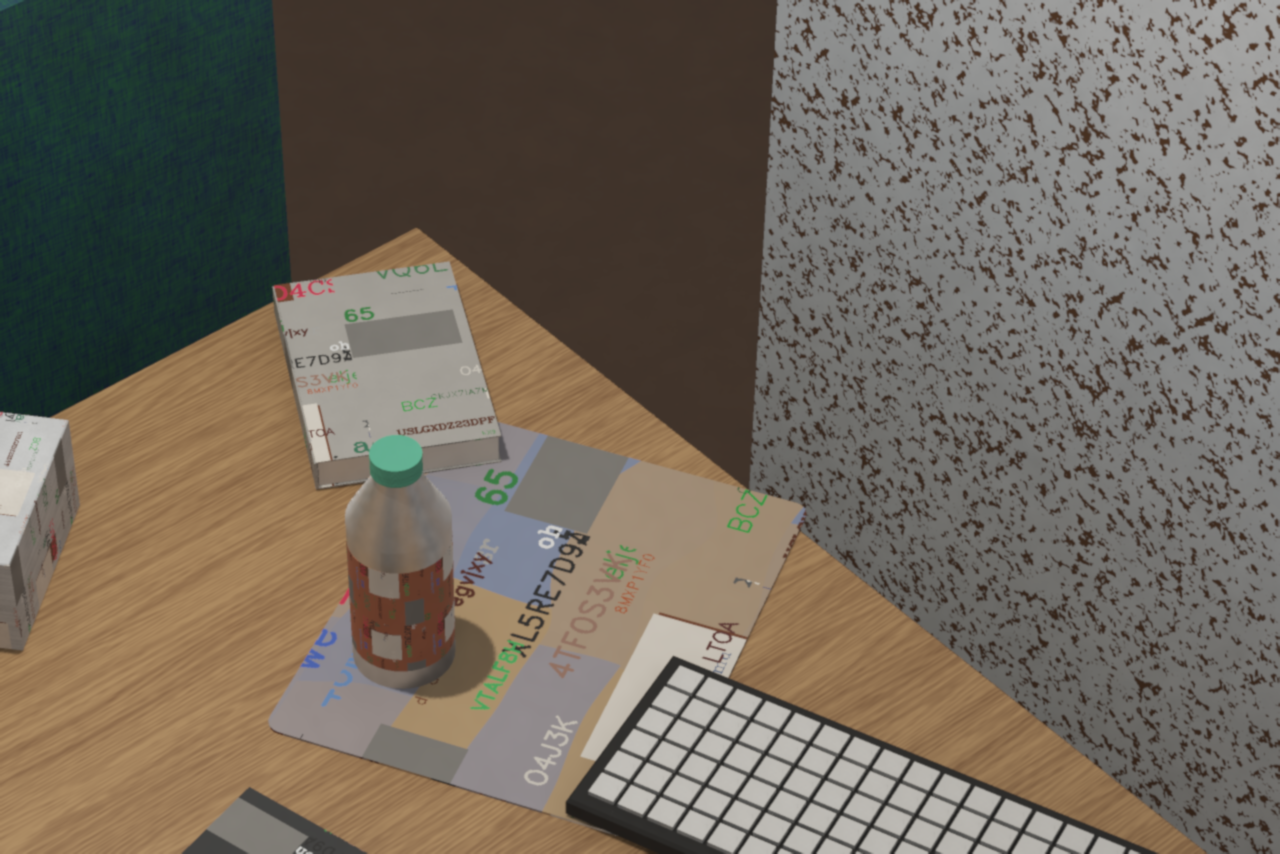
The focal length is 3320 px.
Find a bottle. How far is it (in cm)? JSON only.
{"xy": [400, 570], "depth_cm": 189.0}
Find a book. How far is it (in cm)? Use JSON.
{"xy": [384, 370], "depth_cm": 212.7}
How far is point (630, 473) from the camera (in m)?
2.10
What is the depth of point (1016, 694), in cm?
259.8
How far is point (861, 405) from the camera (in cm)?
258.4
